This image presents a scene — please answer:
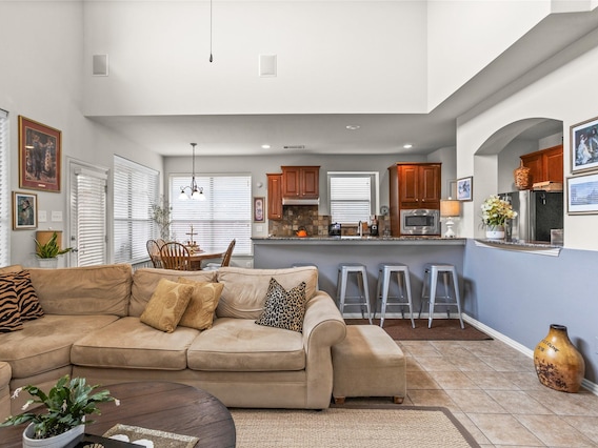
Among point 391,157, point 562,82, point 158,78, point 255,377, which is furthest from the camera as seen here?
point 391,157

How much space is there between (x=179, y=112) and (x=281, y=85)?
1.33 meters

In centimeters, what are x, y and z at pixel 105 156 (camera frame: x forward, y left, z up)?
(472, 276, 97)

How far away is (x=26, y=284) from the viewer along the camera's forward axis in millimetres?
2699

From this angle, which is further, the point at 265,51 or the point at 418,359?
the point at 265,51

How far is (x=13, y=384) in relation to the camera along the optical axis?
2.01 metres

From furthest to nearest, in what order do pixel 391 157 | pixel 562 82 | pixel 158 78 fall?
pixel 391 157
pixel 158 78
pixel 562 82

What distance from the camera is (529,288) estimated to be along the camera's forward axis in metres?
3.30

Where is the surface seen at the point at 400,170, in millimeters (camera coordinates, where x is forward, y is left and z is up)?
(6381, -1880, 989)

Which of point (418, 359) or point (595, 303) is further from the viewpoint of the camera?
point (418, 359)

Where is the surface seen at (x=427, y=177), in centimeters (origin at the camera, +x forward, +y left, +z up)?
(634, -237, 86)

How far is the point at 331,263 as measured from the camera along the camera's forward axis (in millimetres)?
4533

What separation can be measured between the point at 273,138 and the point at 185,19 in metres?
2.05

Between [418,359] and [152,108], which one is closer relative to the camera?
[418,359]

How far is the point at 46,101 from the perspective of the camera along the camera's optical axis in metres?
3.58

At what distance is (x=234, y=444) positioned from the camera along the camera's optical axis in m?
1.30

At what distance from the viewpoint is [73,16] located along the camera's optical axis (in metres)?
3.99

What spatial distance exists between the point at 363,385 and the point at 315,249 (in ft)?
7.55

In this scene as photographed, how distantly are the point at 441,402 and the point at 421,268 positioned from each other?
90.7 inches

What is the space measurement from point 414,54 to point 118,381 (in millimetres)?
4582

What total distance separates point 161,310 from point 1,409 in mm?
1021

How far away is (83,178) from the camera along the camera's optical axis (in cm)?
419

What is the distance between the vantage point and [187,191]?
703 centimetres
